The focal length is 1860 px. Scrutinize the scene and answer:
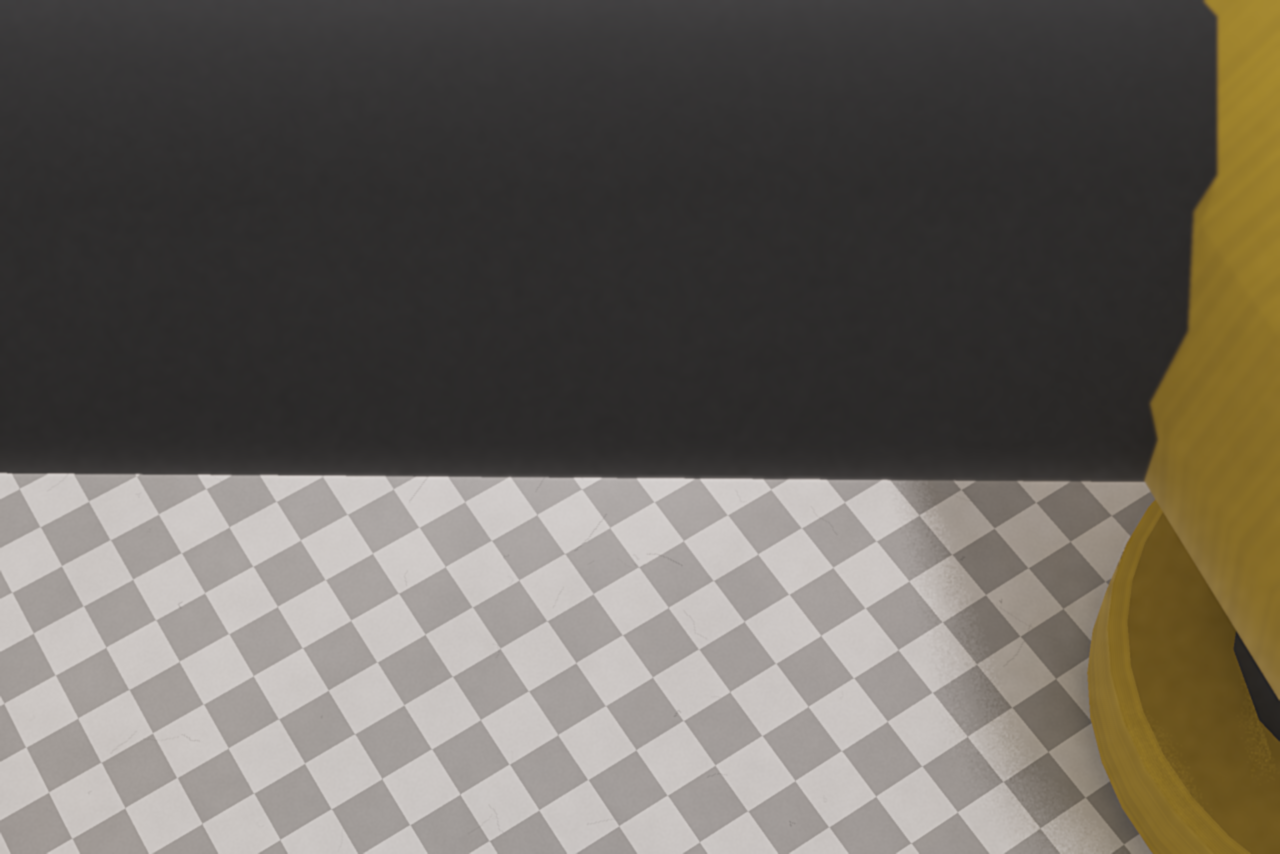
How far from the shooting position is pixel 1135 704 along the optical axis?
0.442m

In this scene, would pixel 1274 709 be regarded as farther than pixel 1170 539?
No

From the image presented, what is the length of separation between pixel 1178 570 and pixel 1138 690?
3.5 centimetres

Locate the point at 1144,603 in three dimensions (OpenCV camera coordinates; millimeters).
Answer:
(123, 43, 455)

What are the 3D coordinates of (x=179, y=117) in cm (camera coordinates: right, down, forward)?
(-5.8, -3.9, 23.4)

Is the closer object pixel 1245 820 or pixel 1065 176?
pixel 1065 176

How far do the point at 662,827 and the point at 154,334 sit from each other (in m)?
0.259

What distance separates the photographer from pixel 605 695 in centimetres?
48.3

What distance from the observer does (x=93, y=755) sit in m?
0.477

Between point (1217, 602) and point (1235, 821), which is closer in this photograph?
point (1235, 821)

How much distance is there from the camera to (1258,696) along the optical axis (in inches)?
17.18

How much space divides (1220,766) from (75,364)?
0.293 meters

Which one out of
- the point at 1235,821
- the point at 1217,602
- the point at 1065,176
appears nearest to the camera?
the point at 1065,176

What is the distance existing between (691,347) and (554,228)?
0.88 inches

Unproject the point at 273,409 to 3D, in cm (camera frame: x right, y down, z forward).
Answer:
(-4.9, -0.2, 24.8)

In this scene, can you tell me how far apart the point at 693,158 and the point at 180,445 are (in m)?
0.086

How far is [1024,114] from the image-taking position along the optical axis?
0.216m

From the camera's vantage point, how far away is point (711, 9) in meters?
0.225

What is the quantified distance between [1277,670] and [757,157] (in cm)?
8.9

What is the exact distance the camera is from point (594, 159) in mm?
224

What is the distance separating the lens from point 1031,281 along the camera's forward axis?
219 mm

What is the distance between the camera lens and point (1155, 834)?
447 mm

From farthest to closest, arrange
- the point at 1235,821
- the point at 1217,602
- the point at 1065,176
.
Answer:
the point at 1217,602, the point at 1235,821, the point at 1065,176
